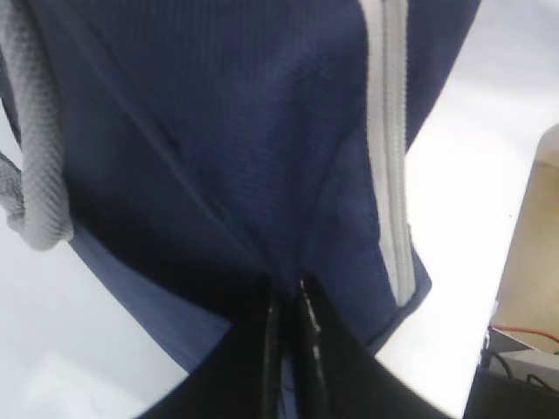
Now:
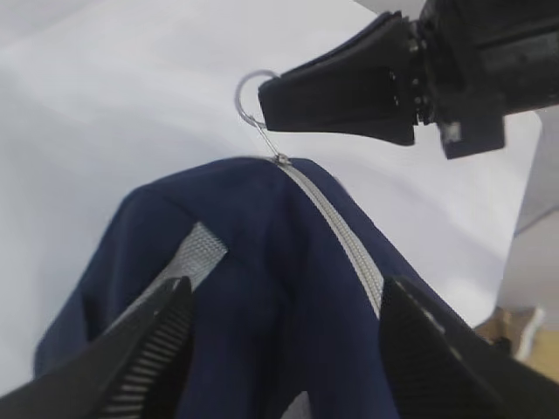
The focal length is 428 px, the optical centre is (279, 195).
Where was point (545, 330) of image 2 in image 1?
out of view
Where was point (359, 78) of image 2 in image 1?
out of view
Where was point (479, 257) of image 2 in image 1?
[550, 44]
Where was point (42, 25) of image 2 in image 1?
out of view
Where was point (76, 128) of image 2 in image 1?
out of view
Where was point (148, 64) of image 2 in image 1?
out of view
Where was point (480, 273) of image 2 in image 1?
[552, 61]
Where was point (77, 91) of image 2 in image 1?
out of view
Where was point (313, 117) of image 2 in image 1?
out of view
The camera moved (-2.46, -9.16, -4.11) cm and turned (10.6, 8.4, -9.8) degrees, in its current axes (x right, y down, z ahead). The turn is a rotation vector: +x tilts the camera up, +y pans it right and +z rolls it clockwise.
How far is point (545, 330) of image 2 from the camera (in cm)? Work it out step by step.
Same point in image 1: out of view, so can't triangulate
Depth ~ 126.3 cm
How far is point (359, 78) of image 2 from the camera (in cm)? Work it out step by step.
Same point in image 1: out of view, so can't triangulate
Depth ~ 22.4 cm
